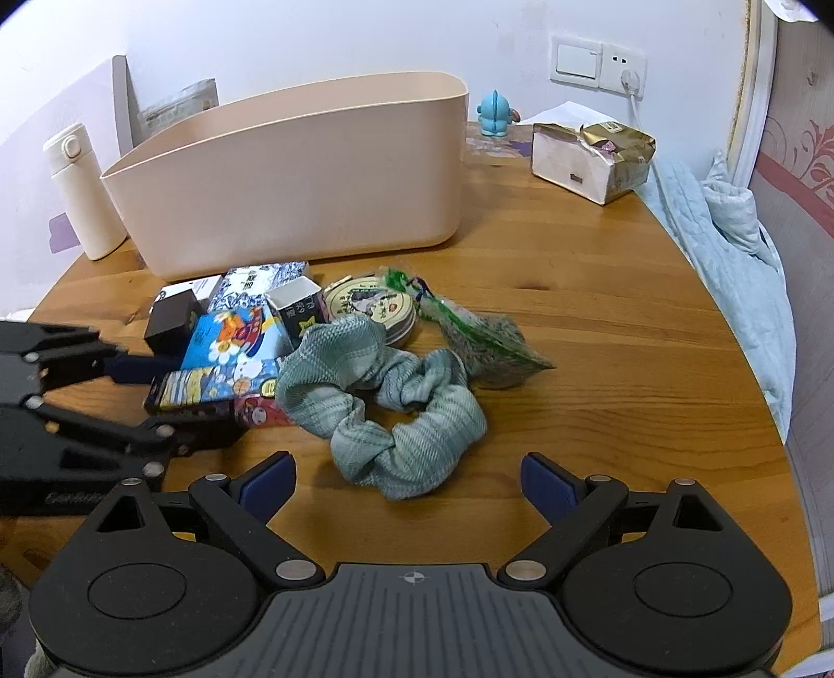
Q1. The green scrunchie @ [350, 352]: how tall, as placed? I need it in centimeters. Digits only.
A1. 6.2

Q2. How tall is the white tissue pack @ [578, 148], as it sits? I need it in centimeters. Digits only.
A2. 7.2

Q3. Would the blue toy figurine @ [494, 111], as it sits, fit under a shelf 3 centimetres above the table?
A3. no

